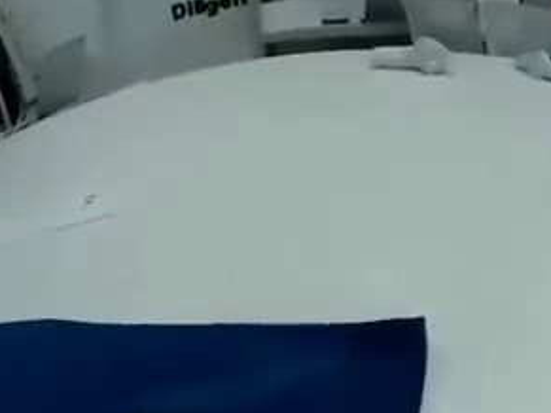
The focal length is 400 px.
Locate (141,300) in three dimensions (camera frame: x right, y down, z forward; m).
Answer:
(-0.075, 0.047, 0.208)

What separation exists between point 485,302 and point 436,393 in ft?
0.191

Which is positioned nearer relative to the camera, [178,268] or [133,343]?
[133,343]

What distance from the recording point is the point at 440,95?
0.466 m

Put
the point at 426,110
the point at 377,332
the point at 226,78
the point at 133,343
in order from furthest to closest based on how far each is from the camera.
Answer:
the point at 226,78, the point at 426,110, the point at 133,343, the point at 377,332

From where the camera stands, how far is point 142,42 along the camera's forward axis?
232.3 cm

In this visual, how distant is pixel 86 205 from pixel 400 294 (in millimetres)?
286

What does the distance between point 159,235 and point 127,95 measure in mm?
624

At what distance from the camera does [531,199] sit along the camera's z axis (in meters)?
0.238

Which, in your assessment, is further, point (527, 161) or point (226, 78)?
point (226, 78)

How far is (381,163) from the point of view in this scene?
0.301 meters

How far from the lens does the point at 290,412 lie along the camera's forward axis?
0.121 m

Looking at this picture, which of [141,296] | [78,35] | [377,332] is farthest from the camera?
[78,35]

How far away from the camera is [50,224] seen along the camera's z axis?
32.5 cm

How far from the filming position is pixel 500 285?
17.2 centimetres

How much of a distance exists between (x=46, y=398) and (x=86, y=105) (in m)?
0.842

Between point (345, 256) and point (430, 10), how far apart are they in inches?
63.34

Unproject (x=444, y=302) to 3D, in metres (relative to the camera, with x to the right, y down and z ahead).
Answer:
(0.078, 0.042, 0.169)

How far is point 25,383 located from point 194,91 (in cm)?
55.8

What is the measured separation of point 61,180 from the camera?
420 millimetres

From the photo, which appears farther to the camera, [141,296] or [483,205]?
[483,205]

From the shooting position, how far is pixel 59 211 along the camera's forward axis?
0.345 metres

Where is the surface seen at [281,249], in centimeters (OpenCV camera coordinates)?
(0.3, 2.4, 22.4)
